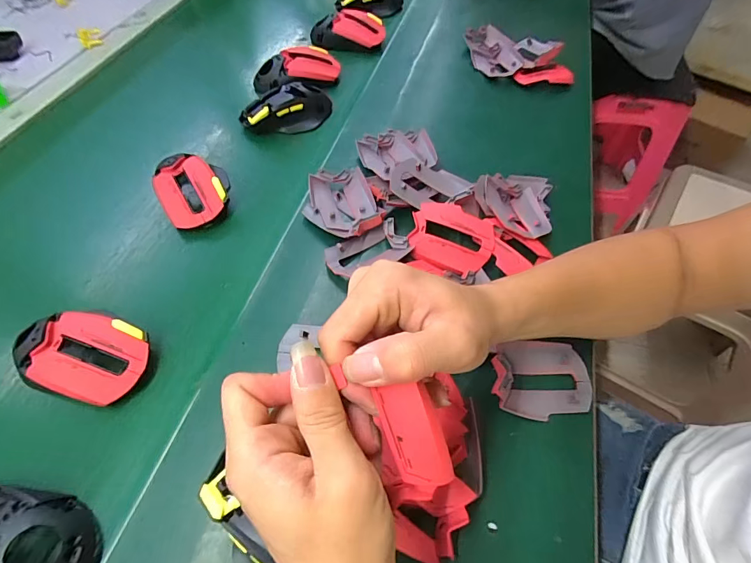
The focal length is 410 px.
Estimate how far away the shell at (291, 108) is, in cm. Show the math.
Edges: (241, 111), (332, 110)
Physical span ≈ 11.7 cm
Apparent span = √((332 - 241)² + (111 - 110)²) = 91 px
Distance = focal length · physical span / apparent span = 410 · 11.7 / 91 = 52.7 cm
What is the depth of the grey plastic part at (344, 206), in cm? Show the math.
Edges: (302, 209), (386, 209)
Physical span ≈ 8.7 cm
Apparent span = 386 - 302 = 84 px
Distance = focal length · physical span / apparent span = 410 · 8.7 / 84 = 42.5 cm
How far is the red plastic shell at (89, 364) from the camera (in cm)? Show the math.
Edges: (12, 358), (150, 358)
Physical span ≈ 10.9 cm
Apparent span = 150 - 12 = 138 px
Distance = focal length · physical span / apparent span = 410 · 10.9 / 138 = 32.4 cm
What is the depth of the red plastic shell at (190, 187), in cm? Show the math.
Edges: (152, 187), (229, 187)
Physical span ≈ 8.1 cm
Apparent span = 229 - 152 = 77 px
Distance = focal length · physical span / apparent span = 410 · 8.1 / 77 = 43.1 cm
